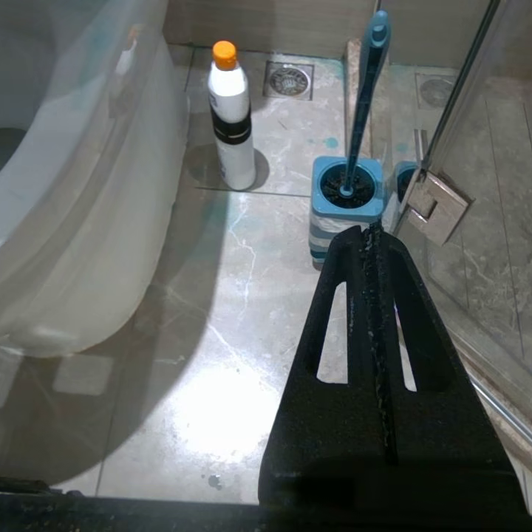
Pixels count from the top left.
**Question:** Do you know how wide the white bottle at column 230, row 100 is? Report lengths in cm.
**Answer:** approx. 5.1 centimeters

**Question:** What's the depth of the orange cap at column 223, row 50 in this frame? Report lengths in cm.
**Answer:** approx. 59.8 centimeters

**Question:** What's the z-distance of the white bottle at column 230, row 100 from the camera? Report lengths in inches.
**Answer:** approx. 24.5 inches

